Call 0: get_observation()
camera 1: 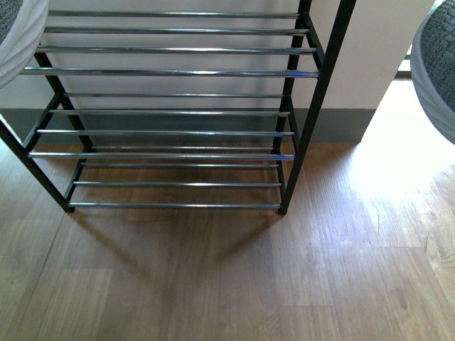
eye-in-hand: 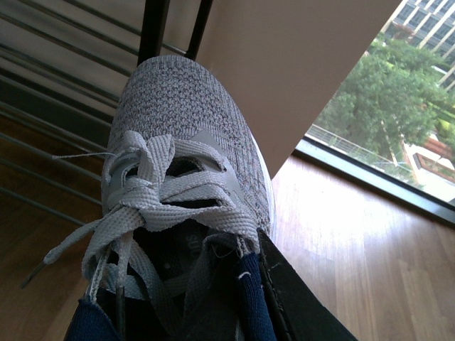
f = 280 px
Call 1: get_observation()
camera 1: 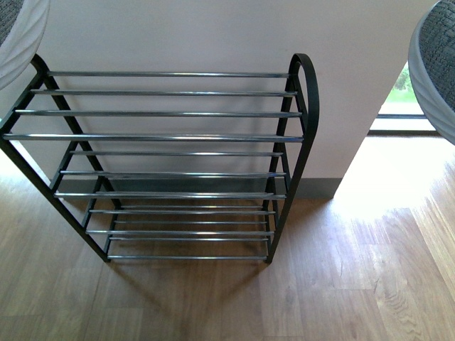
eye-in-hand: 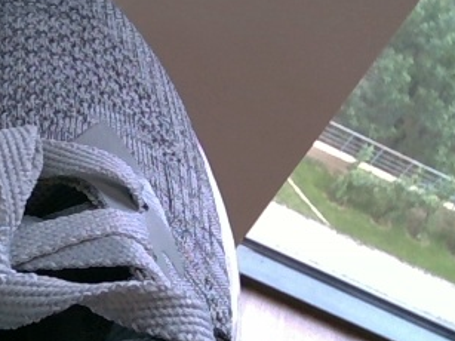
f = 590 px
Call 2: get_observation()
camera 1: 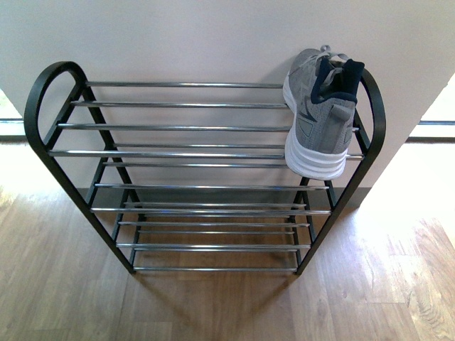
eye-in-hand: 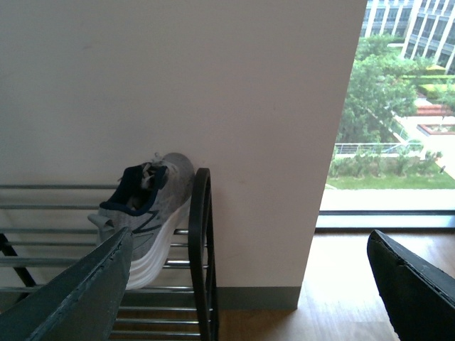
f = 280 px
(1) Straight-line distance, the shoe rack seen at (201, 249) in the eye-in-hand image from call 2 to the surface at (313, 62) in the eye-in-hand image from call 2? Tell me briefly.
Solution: Looks like 33.6 centimeters.
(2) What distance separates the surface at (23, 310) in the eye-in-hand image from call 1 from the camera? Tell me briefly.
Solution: 7.5 centimeters or so.
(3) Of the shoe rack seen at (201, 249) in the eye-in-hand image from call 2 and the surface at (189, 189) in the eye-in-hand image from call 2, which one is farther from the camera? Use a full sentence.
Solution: The surface at (189, 189) in the eye-in-hand image from call 2 is deeper.
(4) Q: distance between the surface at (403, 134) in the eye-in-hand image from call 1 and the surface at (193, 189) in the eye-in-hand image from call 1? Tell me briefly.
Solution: It's about 84.5 centimeters.
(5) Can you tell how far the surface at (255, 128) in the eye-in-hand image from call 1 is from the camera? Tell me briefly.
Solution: 50.2 centimeters, roughly.
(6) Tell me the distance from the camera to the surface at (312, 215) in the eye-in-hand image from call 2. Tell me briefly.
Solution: Its depth is about 62.8 centimeters.
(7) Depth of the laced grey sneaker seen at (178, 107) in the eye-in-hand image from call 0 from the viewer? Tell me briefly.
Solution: 15.3 centimeters from the camera.
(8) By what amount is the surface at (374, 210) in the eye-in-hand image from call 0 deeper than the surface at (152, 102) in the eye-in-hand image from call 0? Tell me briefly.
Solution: Around 84.9 centimeters deeper.
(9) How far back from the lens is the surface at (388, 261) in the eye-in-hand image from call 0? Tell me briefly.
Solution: 85.8 centimeters, roughly.
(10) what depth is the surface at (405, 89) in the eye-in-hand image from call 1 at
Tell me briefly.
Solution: It's 89.5 centimeters away.
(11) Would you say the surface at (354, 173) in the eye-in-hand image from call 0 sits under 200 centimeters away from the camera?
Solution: Yes.
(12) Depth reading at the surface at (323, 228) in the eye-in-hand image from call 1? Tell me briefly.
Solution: Close to 106.4 centimeters.
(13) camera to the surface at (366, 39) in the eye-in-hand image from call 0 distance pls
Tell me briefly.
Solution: Looks like 36.7 centimeters.
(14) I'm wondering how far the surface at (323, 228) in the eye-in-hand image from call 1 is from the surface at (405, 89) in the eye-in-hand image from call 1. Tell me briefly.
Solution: The distance is about 28.9 centimeters.
